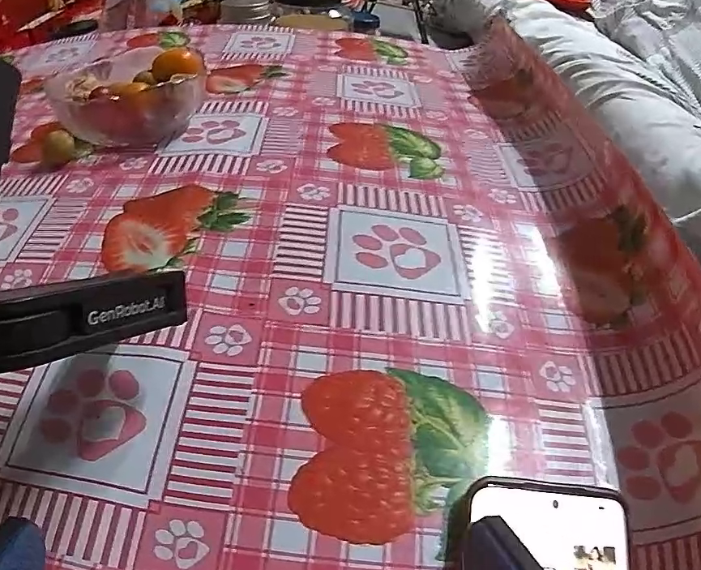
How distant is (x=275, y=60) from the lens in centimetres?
48.6

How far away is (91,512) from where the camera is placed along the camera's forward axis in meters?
0.147

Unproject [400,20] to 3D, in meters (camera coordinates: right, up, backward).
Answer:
(0.354, 1.541, -2.608)

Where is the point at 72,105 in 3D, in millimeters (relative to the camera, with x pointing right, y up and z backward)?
(-179, 132, -287)

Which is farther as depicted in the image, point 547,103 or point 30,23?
point 30,23

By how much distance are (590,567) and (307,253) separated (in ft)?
0.655

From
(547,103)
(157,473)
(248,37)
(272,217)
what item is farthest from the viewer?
(248,37)

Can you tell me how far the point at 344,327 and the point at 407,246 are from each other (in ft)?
0.239

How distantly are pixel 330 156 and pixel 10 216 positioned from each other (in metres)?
0.219

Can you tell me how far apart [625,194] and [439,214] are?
12.4cm

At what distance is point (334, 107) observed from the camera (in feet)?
1.341

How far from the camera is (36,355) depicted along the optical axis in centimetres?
11.2

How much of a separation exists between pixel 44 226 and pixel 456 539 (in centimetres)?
27.9

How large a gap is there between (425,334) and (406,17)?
2.870m

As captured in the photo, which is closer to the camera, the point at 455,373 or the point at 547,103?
the point at 455,373

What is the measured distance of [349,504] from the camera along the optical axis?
0.167 meters

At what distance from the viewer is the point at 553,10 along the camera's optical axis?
1609 mm

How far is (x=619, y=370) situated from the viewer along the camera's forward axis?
224 millimetres

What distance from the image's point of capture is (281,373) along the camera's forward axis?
20.5 cm

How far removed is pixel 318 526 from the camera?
0.523 feet

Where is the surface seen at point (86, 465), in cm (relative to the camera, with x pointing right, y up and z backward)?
(-9.9, -6.7, -16.0)

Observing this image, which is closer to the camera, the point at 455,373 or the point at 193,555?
the point at 193,555

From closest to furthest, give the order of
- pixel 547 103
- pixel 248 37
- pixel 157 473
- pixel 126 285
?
1. pixel 126 285
2. pixel 157 473
3. pixel 547 103
4. pixel 248 37
